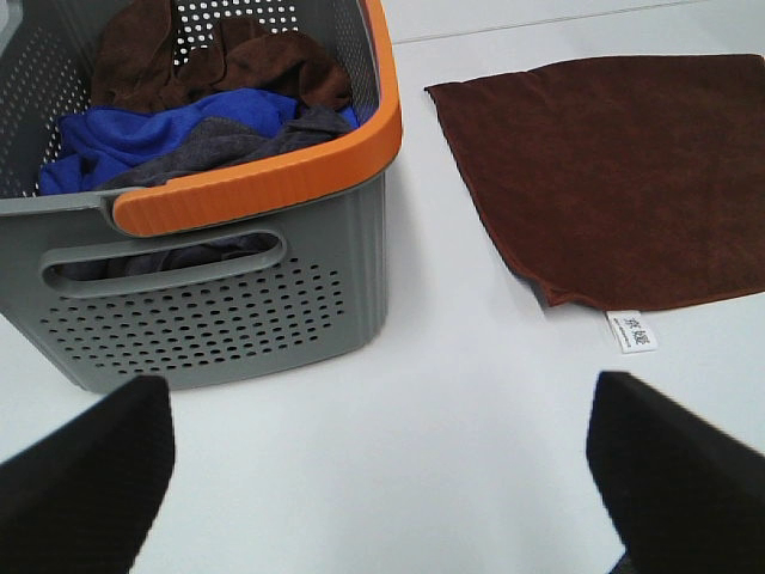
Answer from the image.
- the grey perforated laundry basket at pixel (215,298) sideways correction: Left by 89 mm.
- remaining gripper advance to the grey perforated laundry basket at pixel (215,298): 201 mm.
